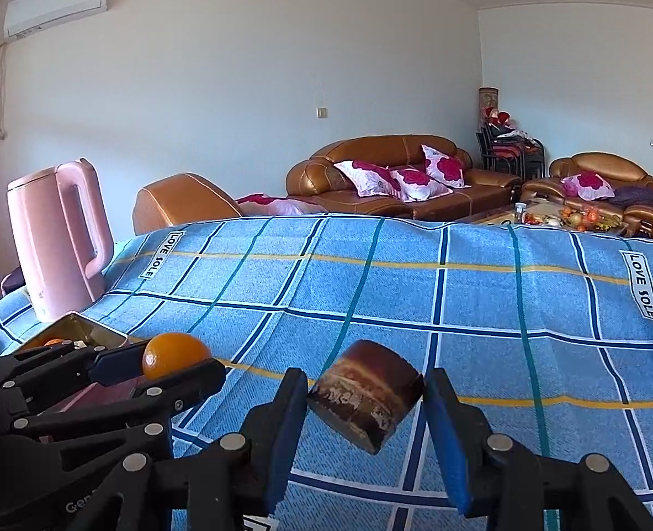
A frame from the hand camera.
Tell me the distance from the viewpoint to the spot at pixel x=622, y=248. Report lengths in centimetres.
~27.7 cm.

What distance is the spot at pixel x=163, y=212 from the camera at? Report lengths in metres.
~1.166 m.

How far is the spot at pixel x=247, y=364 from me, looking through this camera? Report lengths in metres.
~0.266 m.

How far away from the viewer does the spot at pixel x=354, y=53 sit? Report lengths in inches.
~105.1 in.

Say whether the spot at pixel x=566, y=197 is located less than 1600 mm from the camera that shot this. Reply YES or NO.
NO.

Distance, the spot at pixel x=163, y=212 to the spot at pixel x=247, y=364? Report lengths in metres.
~1.094 m.

